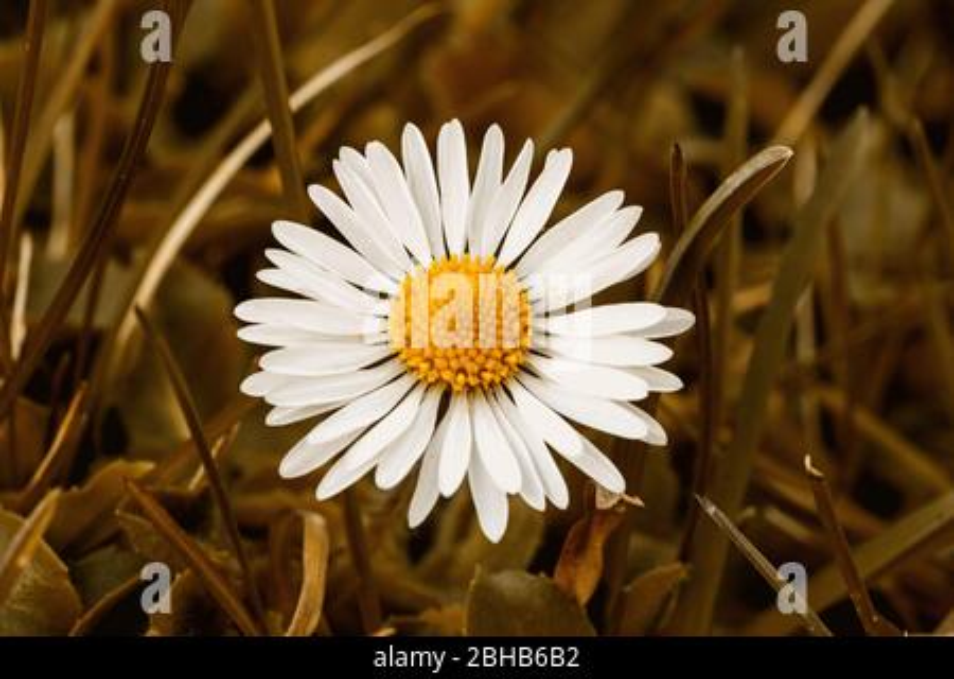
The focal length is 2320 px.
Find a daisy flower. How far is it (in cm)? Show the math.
Location: (456, 329)
Edges: (240, 304), (668, 351)
Size in pixels = sqrt((668 - 240)^2 + (351 - 304)^2) = 431 px
Physical size ≈ 2.2 cm
Distance from the camera = focal length * physical size / size in pixels = 2320 * 2.2 / 431 = 11.8 cm
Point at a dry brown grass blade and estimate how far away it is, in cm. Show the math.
Location: (770, 368)
Edges: (685, 631), (859, 113)
Size in pixels = sqrt((859 - 685)^2 + (631 - 113)^2) = 546 px
Physical size ≈ 3.4 cm
Distance from the camera = focal length * physical size / size in pixels = 2320 * 3.4 / 546 = 14.4 cm
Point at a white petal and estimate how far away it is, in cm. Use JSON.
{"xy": [308, 317], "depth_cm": 11.9}
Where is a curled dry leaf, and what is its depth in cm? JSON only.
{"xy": [522, 607], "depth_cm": 13.4}
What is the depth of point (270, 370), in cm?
11.7
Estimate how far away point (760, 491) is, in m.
0.156
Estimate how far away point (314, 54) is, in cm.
18.9
